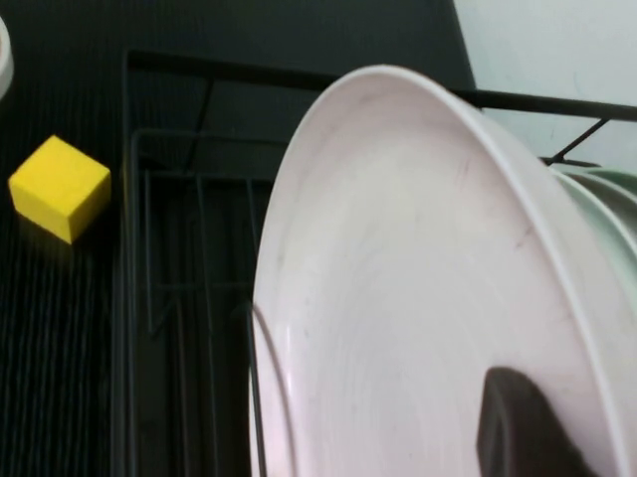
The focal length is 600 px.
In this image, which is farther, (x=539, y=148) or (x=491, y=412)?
(x=539, y=148)

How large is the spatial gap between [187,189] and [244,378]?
11.7 cm

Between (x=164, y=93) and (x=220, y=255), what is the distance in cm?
12.3

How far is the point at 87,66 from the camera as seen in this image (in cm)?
38.5

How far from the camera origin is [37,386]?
302 mm

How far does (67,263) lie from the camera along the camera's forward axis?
0.330 metres

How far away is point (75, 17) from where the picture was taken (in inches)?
15.62

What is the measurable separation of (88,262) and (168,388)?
0.084m

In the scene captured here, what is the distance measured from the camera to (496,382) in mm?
108

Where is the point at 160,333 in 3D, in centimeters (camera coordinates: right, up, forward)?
(-8.2, -4.3, 31.9)

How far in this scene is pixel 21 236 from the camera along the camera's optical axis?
1.079ft

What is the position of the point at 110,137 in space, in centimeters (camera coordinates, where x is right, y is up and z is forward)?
(-12.5, 7.0, 37.0)

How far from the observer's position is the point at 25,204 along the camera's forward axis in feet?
1.053

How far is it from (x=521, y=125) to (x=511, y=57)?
54 millimetres

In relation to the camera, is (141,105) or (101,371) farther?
(141,105)

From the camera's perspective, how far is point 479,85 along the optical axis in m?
0.485

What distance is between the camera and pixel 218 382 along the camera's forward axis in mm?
319

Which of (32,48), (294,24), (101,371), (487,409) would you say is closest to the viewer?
(487,409)

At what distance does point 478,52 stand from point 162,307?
336mm

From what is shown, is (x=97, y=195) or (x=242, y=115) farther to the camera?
(x=242, y=115)

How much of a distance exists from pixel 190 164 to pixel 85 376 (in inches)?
5.32

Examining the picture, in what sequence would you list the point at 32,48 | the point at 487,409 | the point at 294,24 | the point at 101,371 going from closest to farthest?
1. the point at 487,409
2. the point at 101,371
3. the point at 32,48
4. the point at 294,24

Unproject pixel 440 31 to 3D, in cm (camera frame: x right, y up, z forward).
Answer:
(10.0, 17.9, 49.3)
